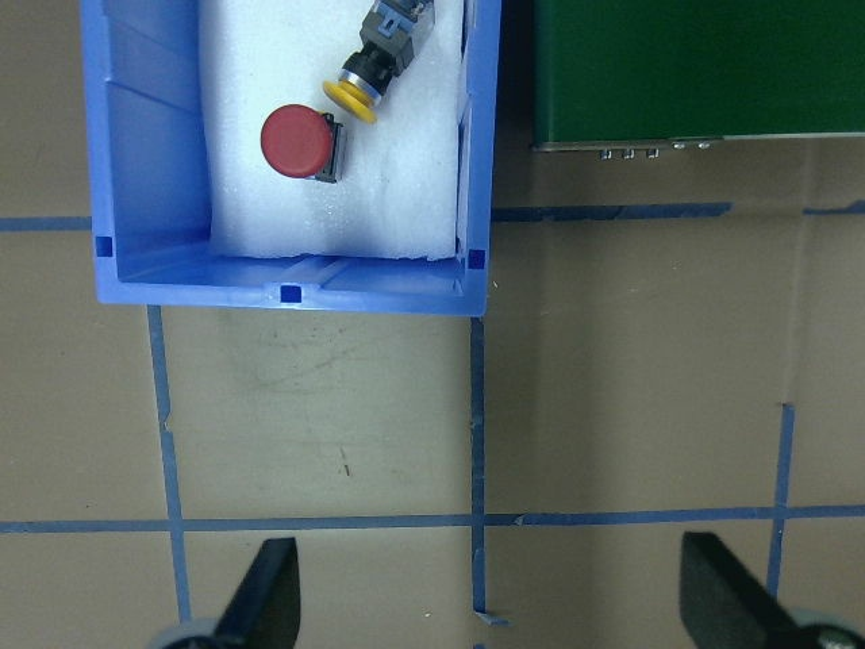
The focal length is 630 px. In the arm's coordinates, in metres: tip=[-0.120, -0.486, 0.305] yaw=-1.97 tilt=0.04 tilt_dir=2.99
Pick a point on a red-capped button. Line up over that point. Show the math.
Red-capped button: at (295, 134)
Spot straight below the gripper: (451, 341)
Error right in the picture: about -0.085 m
Error up in the picture: about 0.134 m
Picture right, in the arm's axes = (cos(yaw), sin(yaw)) = (cos(-1.97), sin(-1.97)) = (-0.389, -0.921)
Picture up, in the arm's axes = (-sin(yaw), cos(yaw)) = (0.921, -0.389)
Move = error right * picture right + error up * picture up = -0.085 * (-0.389, -0.921) + 0.134 * (0.921, -0.389) = (0.156, 0.026) m
New position = tip + move = (-0.120, -0.486) + (0.156, 0.026) = (0.036, -0.460) m
Length of the move = sqrt(0.156^2 + 0.026^2) = 0.158 m
Lined up already (within 0.02 m)? 0.158 >= 0.02, so no
